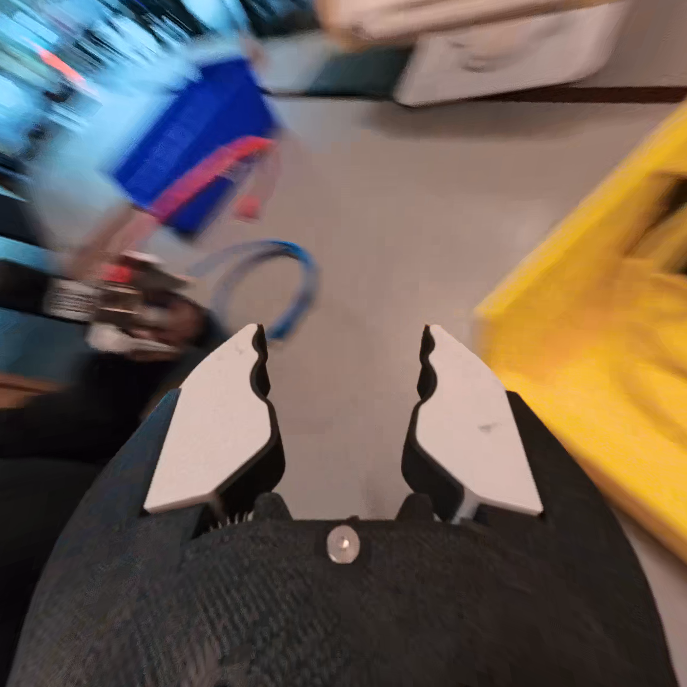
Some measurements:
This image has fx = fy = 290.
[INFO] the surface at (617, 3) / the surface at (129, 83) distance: 1515 mm.
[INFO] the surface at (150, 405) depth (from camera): 402 mm.
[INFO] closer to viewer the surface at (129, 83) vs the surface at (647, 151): The surface at (647, 151).
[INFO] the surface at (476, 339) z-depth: 250 mm.
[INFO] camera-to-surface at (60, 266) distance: 702 mm.
